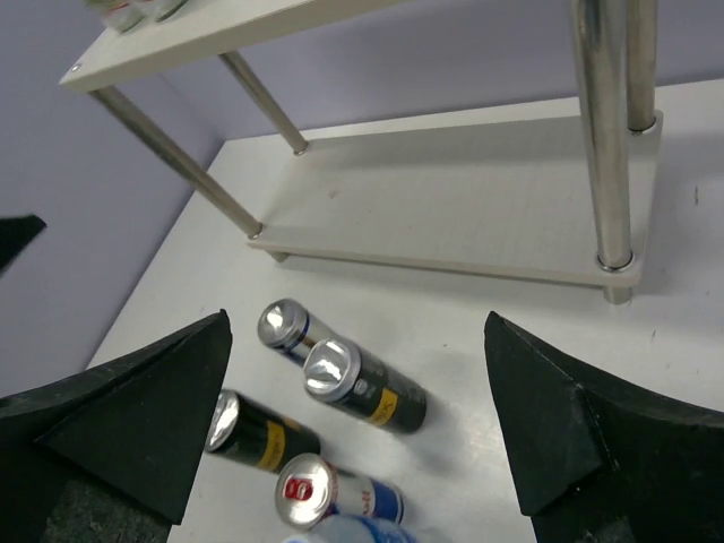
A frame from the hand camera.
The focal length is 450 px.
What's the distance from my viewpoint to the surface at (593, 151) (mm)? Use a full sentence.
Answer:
The surface at (593, 151) appears at a camera distance of 279 mm.
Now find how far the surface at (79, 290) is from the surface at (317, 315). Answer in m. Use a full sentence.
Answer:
The segment joining the surface at (317, 315) and the surface at (79, 290) has a length of 0.469 m.
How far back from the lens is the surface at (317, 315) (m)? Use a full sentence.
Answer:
The z-distance from the camera to the surface at (317, 315) is 0.593 m.
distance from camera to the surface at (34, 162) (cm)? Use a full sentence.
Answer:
In this image, the depth of the surface at (34, 162) is roughly 69.8 cm.
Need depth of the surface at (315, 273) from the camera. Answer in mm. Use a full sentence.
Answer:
The distance between the lens and the surface at (315, 273) is 635 mm.
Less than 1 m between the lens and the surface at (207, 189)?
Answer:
Yes
